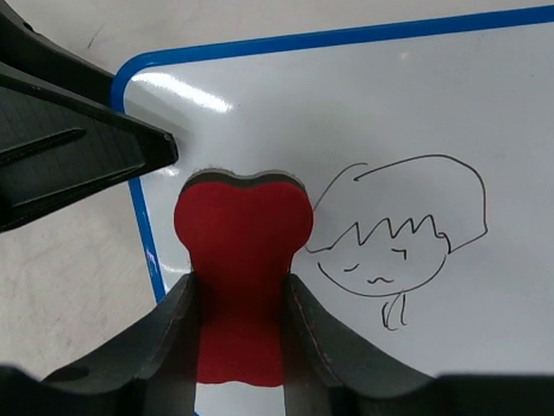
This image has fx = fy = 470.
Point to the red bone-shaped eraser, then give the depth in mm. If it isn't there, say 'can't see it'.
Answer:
(242, 219), 131 mm
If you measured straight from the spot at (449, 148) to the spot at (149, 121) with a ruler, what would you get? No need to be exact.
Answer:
126 mm
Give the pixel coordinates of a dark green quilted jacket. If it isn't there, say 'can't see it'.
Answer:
can't see it
